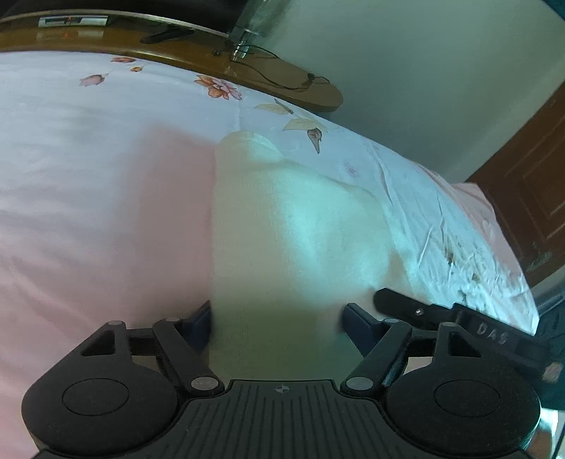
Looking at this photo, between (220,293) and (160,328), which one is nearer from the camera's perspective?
(160,328)

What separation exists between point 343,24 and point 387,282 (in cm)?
106.0

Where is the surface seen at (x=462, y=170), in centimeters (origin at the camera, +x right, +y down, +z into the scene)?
(124.3, -51.4, 147.0)

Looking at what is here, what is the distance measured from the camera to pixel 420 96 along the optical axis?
40.62 inches

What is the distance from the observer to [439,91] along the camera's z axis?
100.4 cm

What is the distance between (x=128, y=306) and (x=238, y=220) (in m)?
0.081

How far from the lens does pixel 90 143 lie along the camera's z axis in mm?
158

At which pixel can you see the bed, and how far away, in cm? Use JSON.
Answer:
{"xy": [88, 211], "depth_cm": 13.4}

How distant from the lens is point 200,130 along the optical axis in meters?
0.240

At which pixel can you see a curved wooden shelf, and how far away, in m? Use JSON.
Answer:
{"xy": [282, 77], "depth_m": 0.726}

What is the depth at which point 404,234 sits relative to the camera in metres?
0.331

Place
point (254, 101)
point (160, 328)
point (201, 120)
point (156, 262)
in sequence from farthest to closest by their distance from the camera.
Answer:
point (254, 101), point (201, 120), point (156, 262), point (160, 328)

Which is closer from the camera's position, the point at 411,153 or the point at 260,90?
the point at 260,90

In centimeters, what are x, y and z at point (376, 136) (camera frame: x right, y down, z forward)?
(48.6, -55.7, 122.1)

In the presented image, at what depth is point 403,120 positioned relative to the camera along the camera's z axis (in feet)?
3.781

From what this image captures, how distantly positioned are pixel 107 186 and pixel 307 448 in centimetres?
18.5

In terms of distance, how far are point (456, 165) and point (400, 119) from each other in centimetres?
64.6

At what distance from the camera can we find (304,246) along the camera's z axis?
15.8cm

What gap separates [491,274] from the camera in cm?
48.1

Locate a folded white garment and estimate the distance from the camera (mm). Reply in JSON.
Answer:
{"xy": [282, 225], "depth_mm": 156}
